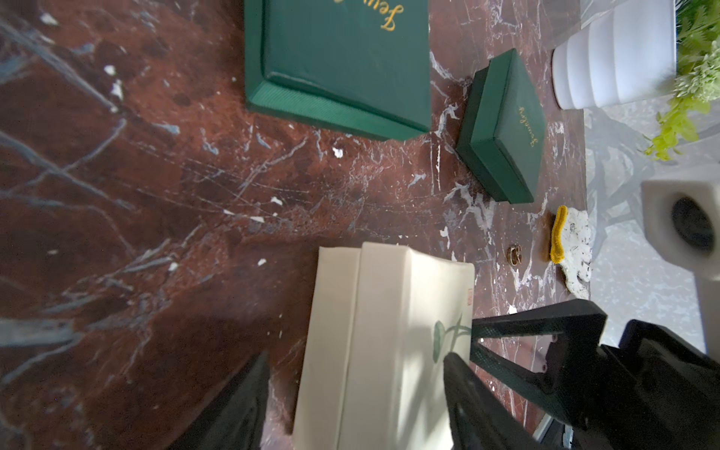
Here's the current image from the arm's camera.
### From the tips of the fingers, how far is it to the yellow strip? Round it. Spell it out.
fifteen inches

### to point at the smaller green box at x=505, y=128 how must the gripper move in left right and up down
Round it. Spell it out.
right by four inches, up by two inches

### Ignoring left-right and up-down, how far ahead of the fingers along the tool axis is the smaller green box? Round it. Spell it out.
five inches

